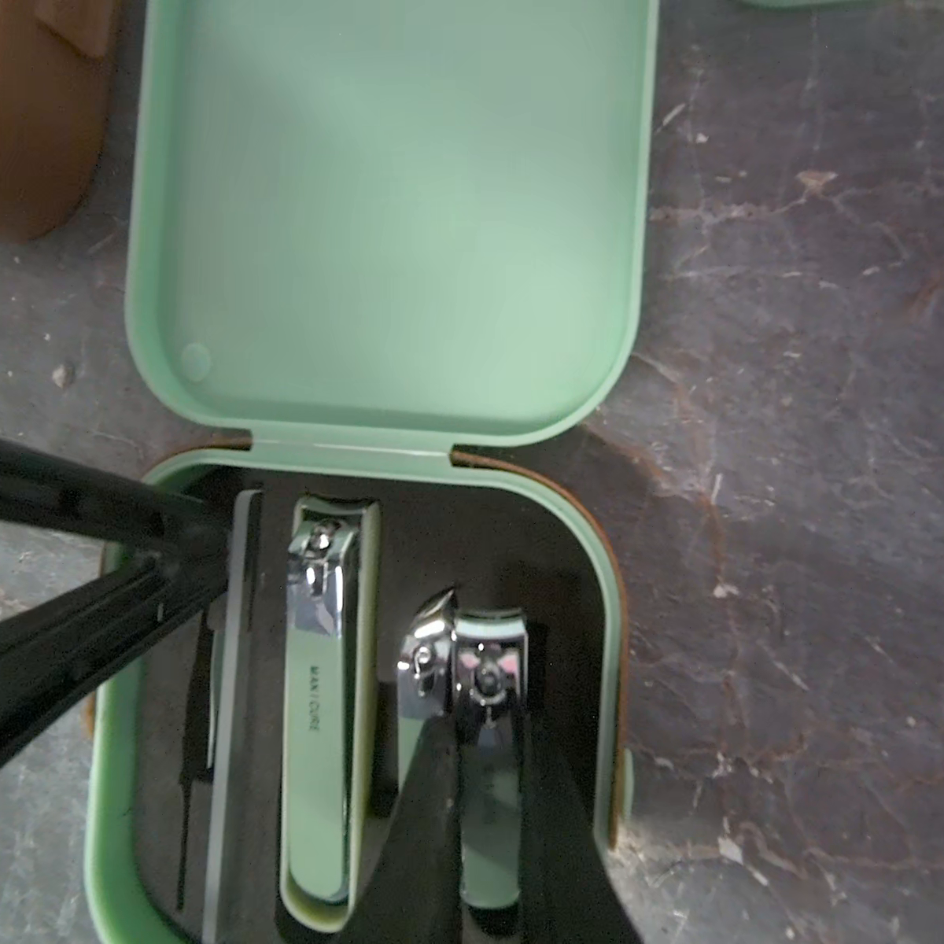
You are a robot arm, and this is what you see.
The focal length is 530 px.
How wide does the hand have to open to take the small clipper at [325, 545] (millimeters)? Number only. 14
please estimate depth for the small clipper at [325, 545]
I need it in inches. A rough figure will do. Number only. 4
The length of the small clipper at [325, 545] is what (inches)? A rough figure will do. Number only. 3
